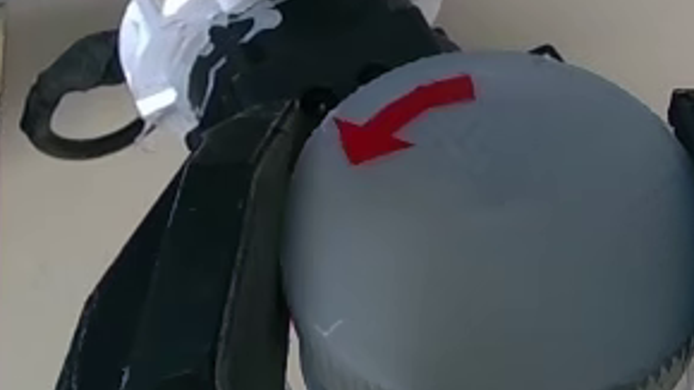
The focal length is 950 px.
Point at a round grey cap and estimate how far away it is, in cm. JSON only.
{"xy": [501, 254], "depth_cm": 10.1}
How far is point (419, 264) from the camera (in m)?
0.101
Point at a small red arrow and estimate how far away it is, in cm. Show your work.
Location: (372, 139)
Opposite edges: (343, 145), (472, 93)
Size in the image = √((472 − 343)² + (145 − 93)²) = 139 px
True size ≈ 1.8 cm
Depth = focal length × true size / size in the image = 950 × 1.8 / 139 = 12.3 cm
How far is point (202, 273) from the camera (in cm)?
8.7
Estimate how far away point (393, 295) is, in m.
0.099
